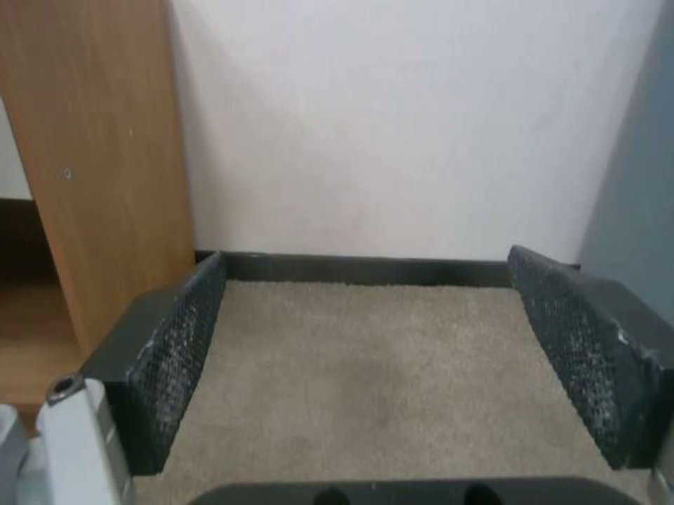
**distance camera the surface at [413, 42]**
Depth: 0.591 m.

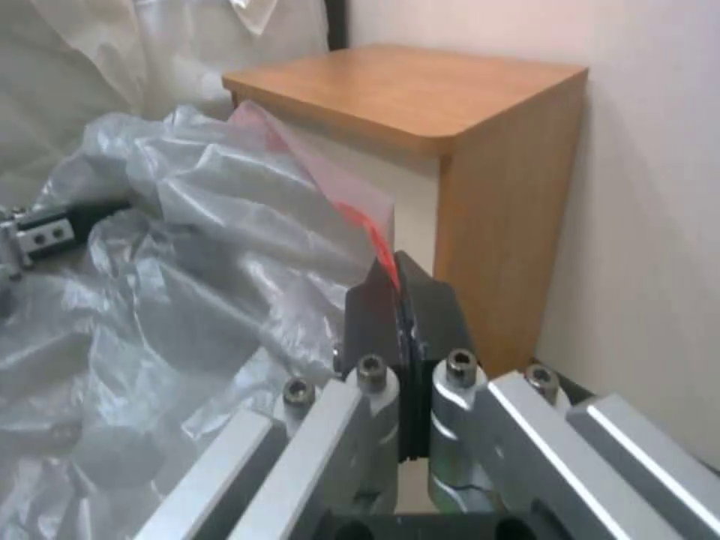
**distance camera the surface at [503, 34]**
Depth: 0.550 m.

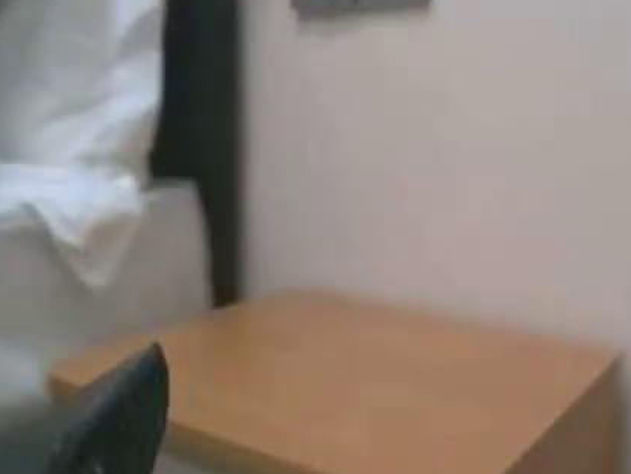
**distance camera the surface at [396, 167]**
Depth: 0.798 m.

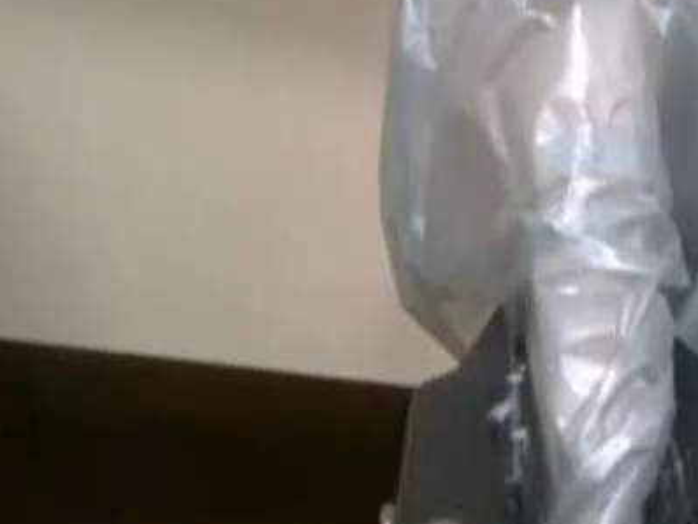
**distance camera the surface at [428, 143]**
Depth: 0.143 m.

